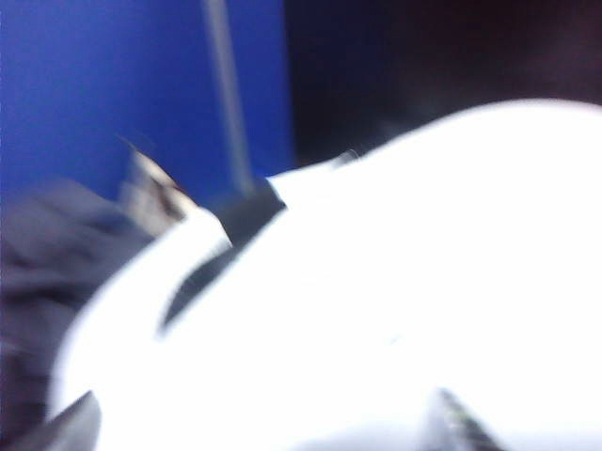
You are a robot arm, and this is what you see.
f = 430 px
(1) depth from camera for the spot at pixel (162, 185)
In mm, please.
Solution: 433 mm
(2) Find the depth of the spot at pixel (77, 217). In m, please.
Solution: 0.384 m
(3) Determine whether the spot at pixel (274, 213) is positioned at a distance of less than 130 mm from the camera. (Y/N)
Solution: N
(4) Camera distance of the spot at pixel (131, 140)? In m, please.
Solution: 0.491 m
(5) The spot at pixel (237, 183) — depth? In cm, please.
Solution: 65.8 cm
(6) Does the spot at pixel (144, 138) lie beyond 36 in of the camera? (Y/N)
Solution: N
